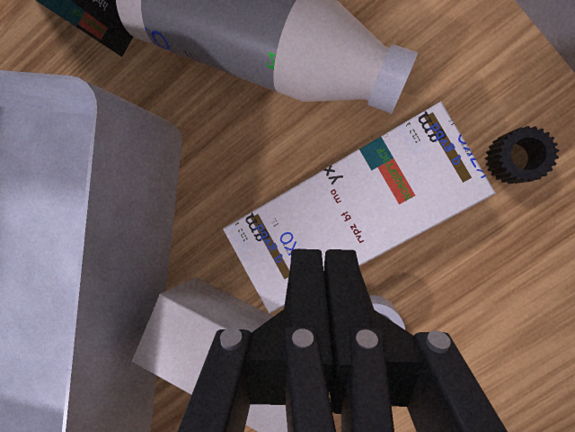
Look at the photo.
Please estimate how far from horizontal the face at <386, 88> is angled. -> 36 deg
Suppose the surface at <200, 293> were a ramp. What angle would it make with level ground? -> 90 deg
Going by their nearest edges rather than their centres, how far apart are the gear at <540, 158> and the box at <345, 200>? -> 0.01m
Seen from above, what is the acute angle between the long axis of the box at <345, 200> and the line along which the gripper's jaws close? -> 30 deg
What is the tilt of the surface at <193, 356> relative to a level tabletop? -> 0 deg
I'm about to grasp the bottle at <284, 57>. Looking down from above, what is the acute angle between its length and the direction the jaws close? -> 22 deg
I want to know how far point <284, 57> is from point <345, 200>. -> 0.07m
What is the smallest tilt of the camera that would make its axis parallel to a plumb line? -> 9 deg
